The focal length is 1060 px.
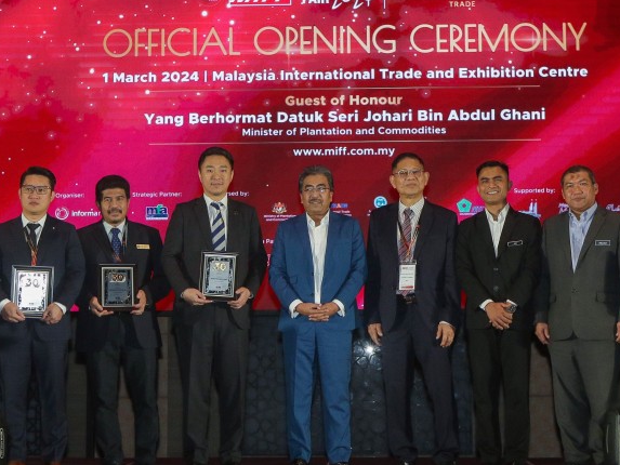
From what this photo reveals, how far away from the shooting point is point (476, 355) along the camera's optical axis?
17.5 feet

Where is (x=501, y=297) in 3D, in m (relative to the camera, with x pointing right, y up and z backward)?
(0.95, -0.32, -5.31)

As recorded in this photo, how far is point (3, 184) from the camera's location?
6455mm

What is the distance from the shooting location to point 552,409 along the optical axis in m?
6.44

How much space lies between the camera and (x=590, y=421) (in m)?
5.31

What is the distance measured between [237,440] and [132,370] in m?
0.64

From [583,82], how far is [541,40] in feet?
1.19

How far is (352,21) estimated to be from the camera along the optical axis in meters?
6.55

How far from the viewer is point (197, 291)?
522 cm

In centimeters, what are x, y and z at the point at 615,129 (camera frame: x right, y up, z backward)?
(184, 63, -648)

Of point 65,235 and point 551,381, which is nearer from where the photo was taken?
point 65,235

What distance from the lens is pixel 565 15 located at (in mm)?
6543

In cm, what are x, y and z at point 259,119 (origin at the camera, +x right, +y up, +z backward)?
(-31, 70, -650)

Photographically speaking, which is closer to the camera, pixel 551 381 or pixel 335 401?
pixel 335 401

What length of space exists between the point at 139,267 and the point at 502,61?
8.69 feet

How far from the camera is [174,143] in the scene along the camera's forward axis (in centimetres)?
648

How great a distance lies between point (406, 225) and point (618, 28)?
211cm

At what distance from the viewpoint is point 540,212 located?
643 centimetres

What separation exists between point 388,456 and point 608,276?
188cm

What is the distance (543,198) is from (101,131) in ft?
8.97

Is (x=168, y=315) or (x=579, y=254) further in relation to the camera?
(x=168, y=315)
